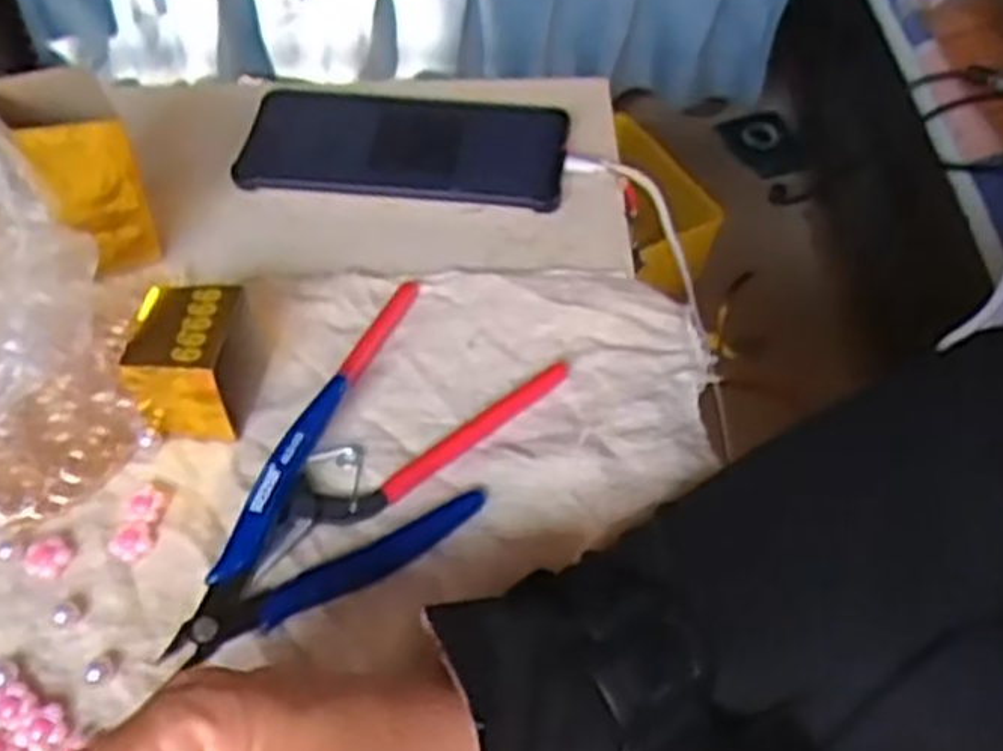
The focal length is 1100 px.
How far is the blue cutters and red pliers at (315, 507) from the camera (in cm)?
42.1
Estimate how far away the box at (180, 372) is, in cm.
43.3
